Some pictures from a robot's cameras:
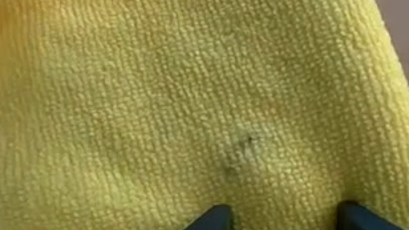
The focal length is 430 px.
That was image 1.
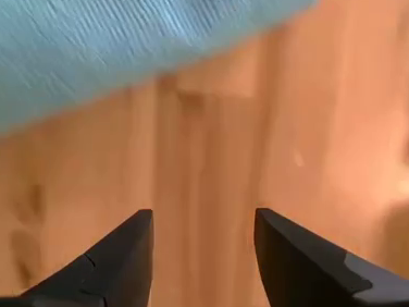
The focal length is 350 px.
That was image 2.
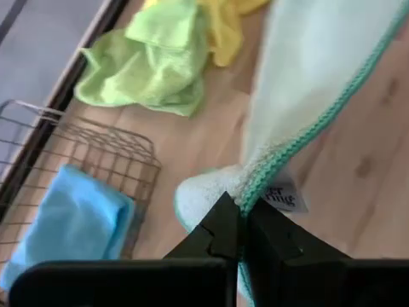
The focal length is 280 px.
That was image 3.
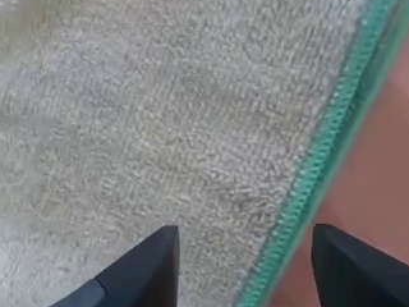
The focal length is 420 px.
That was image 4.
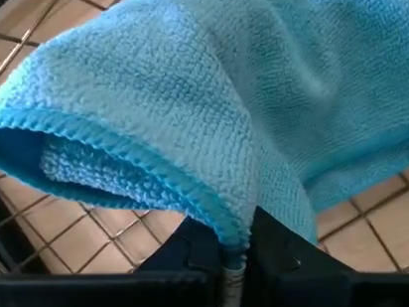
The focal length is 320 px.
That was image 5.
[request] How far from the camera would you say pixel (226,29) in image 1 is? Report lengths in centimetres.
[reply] 11.8
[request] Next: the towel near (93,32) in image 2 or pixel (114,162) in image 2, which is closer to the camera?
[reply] towel near (93,32) in image 2
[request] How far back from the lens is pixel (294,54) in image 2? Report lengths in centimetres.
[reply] 16.3
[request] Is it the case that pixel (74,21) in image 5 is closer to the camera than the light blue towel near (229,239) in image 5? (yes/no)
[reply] no
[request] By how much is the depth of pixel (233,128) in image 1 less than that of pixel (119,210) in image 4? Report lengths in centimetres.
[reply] 3.0
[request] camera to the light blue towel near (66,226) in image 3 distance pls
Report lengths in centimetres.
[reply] 42.7
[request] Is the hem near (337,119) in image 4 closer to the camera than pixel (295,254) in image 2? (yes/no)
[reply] no
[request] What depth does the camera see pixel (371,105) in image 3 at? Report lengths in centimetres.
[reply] 39.6
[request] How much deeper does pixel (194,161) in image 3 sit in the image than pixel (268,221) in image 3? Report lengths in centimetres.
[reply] 35.5
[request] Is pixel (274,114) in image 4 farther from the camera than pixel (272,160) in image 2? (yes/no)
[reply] no
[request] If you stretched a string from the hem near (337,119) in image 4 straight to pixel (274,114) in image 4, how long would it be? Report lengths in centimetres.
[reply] 1.9
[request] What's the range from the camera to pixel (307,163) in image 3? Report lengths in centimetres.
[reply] 39.9
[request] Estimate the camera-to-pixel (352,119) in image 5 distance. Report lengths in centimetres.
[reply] 15.1
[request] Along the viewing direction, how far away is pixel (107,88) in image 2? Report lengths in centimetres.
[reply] 13.0
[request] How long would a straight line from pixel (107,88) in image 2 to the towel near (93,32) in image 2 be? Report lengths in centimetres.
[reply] 2.1
